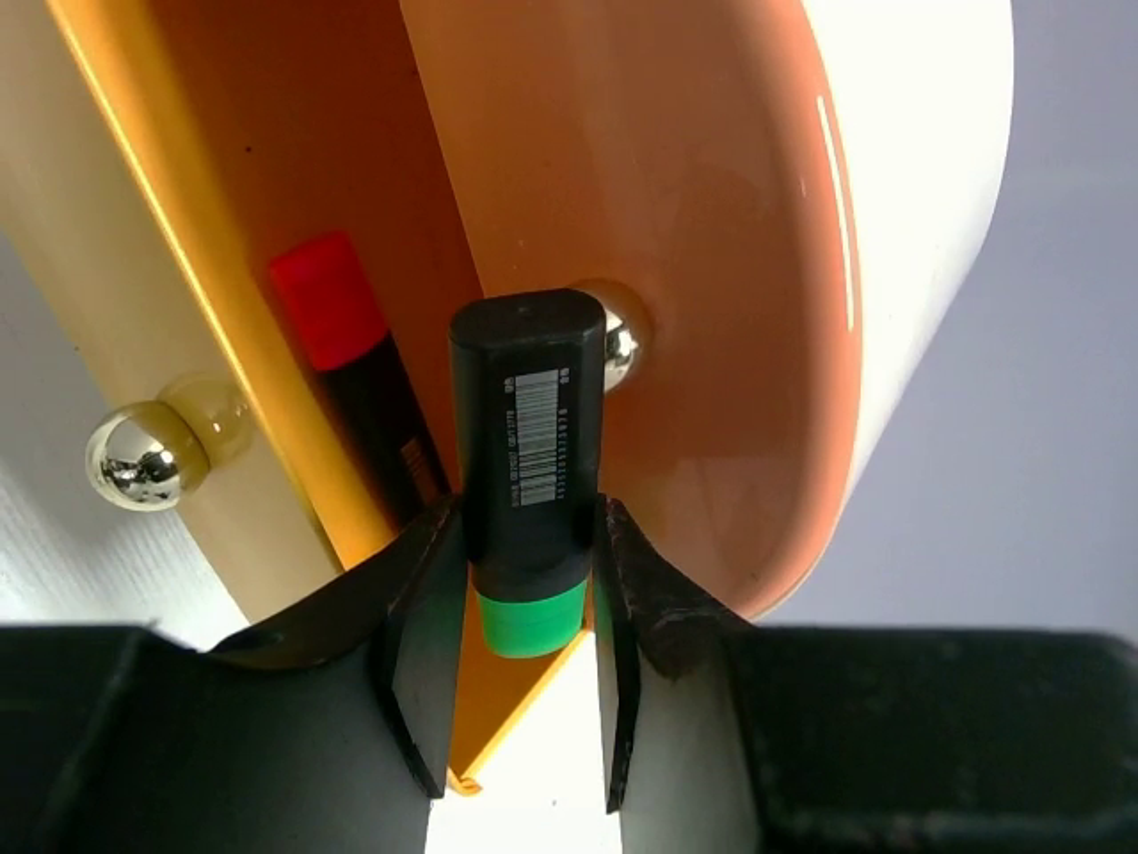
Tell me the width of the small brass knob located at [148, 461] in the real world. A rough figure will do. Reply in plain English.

2cm wide.

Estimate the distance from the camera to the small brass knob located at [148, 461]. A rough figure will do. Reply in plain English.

Estimated at 14cm.

